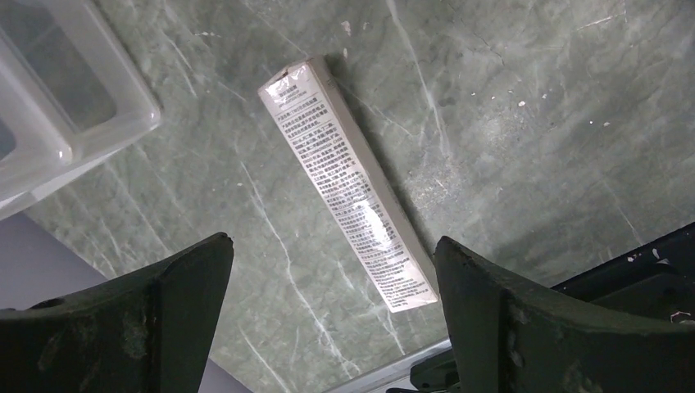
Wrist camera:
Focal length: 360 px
1. Please work out how wide the long silver-white box is. I need it in centimetres. Answer in a sentence.
The span of the long silver-white box from edge to edge is 3.8 centimetres.
2. how long the long silver-white box in real life
I need it in centimetres. Answer in a sentence.
The longest measurement of the long silver-white box is around 16.3 centimetres.
3. What depth would a depth sensor at the camera report for the long silver-white box? I need it in centimetres. Answer in a sentence.
From the look of it, the long silver-white box is 19.4 centimetres from the camera.
